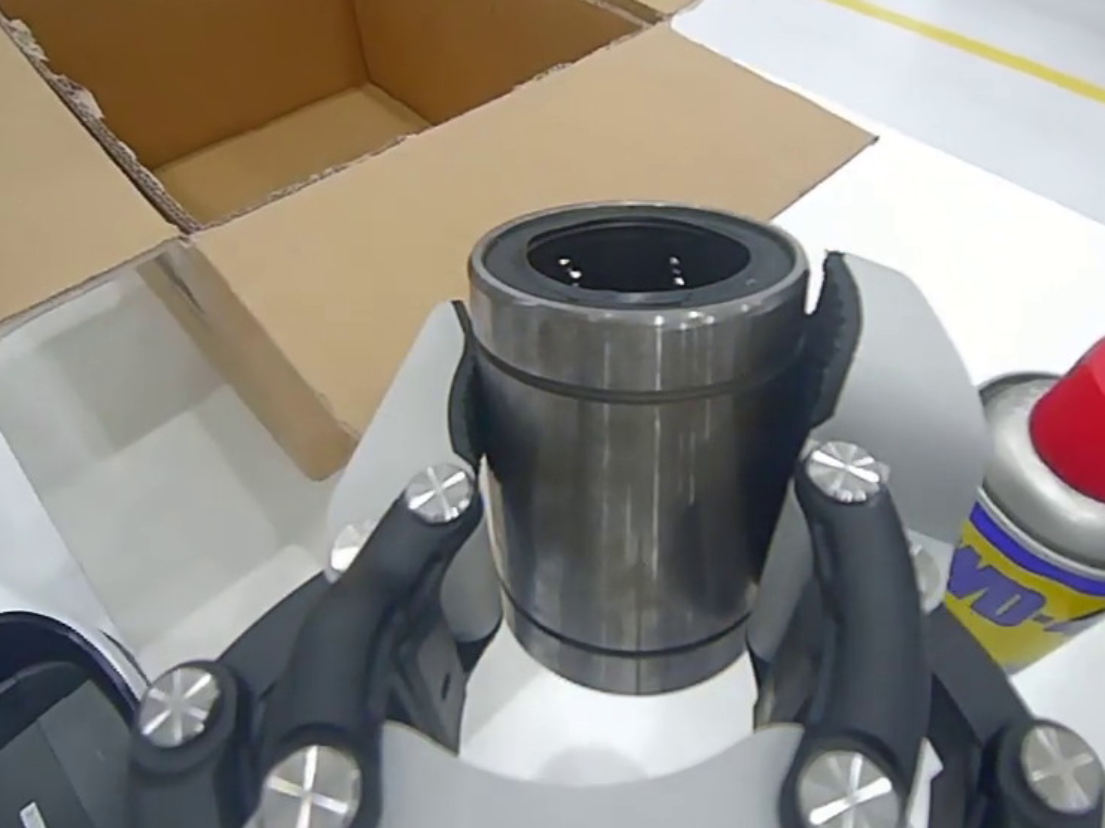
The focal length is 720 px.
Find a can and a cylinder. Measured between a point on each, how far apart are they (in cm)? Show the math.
Can: pixel (1084, 512), depth ~ 16.9 cm
Cylinder: pixel (639, 337), depth ~ 8.7 cm
Difference across the image ~ 12.1 cm
Depth difference = 16.9 - 8.7 = 8.2 cm
Distance = sqrt(difference across the image**2 + depth difference**2) = sqrt(12.1**2 + 8.2**2) = 14.6 cm
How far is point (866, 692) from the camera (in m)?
0.063
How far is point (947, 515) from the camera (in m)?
0.082
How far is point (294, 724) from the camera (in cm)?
6.4
